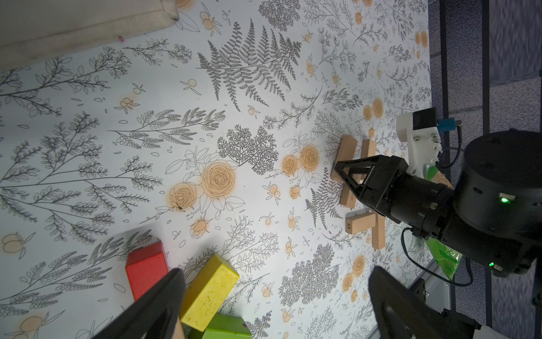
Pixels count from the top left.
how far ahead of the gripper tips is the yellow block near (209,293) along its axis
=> About 2.3 inches
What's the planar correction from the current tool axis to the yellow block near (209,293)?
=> Left: 2.6 inches; down: 4.3 inches
